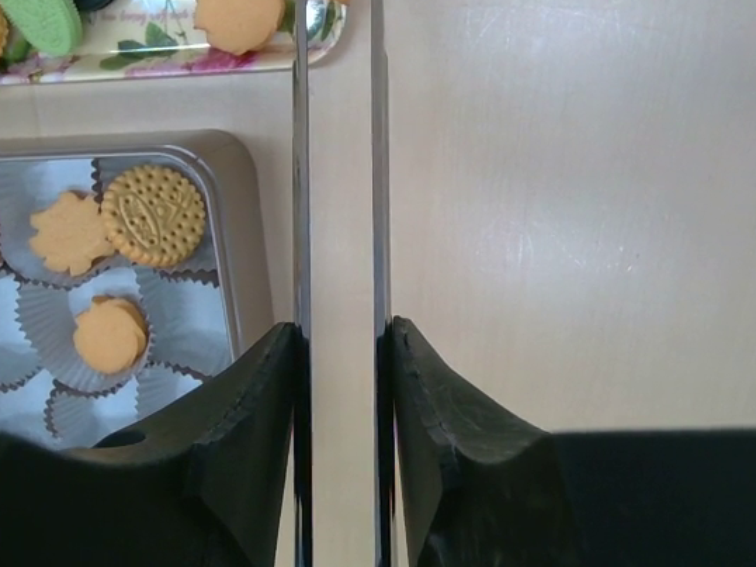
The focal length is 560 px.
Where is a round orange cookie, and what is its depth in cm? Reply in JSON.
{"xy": [110, 335], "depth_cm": 29.8}
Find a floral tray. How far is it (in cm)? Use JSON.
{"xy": [144, 35], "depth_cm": 25.7}
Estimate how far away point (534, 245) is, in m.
0.28
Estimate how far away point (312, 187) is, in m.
0.28
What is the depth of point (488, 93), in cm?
25.5
